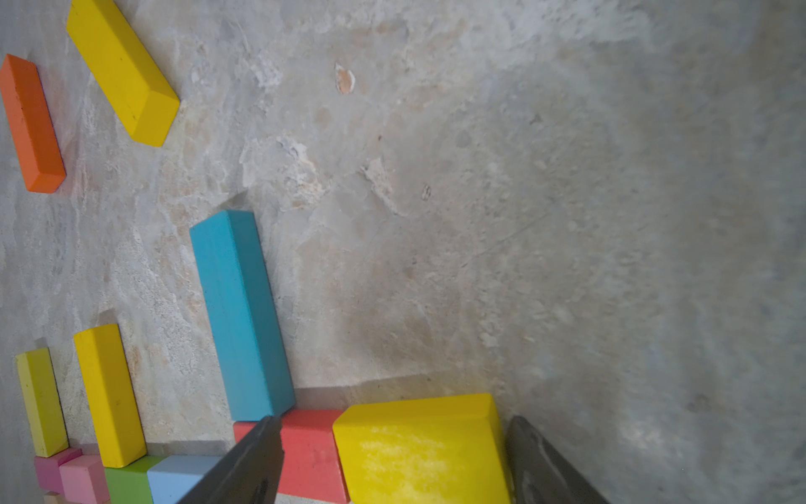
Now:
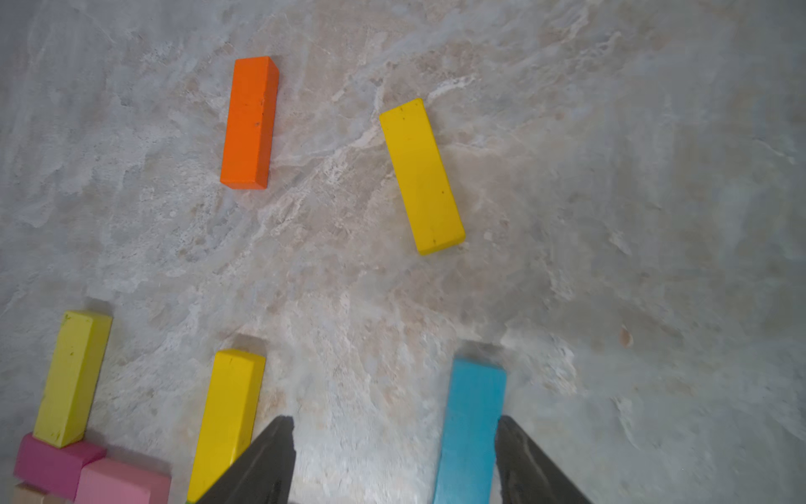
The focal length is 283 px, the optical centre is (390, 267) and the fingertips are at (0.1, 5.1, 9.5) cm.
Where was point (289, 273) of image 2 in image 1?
[102, 238]
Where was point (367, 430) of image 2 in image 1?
[191, 348]
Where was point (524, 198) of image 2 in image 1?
[204, 3]
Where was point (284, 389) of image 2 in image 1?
[136, 343]
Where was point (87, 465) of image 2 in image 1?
[63, 464]
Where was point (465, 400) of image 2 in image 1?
[209, 265]
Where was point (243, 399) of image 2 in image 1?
[98, 365]
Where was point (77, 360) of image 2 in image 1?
[30, 388]
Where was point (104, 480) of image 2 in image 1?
[69, 470]
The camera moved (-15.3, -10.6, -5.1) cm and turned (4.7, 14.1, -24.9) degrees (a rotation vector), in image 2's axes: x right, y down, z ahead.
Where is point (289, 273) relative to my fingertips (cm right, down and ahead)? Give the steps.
In image 1: (102, 238)
Lens distortion: small
Corrected for the turn = (102, 238) rotated by (-4.7, -14.1, 24.9) degrees = (-22, 80)
Parallax in x = -22 − 289 = -311 px
Pixels from centre = -22 − 390 = -412 px
Depth = (focal length × move right − pixels from centre × move ahead) ÷ parallax = (283 × (-15.3) − (-412) × (-5.1)) ÷ (-311) = (-4329.9 − 2101.2) ÷ (-311) = -6431.1 ÷ (-311) = 20.7 cm
Right of the camera = (x − centre x) × depth ÷ focal length = (289 − 390) × 20.7 ÷ 283 = -7.4 cm
Down from the camera = (y − centre y) × depth ÷ focal length = (273 − 267) × 20.7 ÷ 283 = 0.4 cm
From the fingertips = (right, down, depth) − fingertips = (-7.4, 0.4, 20.7) − (0.1, 5.1, 9.5) = (-7.5, -4.7, 11.2) cm
If I closed now, would that point be between the fingertips? no
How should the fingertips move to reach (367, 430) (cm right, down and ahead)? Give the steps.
In image 1: (191, 348)
Lens distortion: small
Corrected for the turn = (191, 348) rotated by (-4.7, -14.1, 24.9) degrees = (30, 262)
Parallax in x = 30 − 367 = -337 px
Pixels from centre = 30 − 390 = -360 px
Depth = (focal length × move right − pixels from centre × move ahead) ÷ parallax = (283 × (-15.3) − (-360) × (-5.1)) ÷ (-337) = (-4329.9 − 1836) ÷ (-337) = -6165.9 ÷ (-337) = 18.3 cm
Right of the camera ≈ -1.5 cm
Down from the camera ≈ 9.8 cm
From the fingertips = (right, down, depth) − fingertips = (-1.5, 9.8, 18.3) − (0.1, 5.1, 9.5) = (-1.6, 4.7, 8.8) cm
If I closed now, would that point be between the fingertips? no
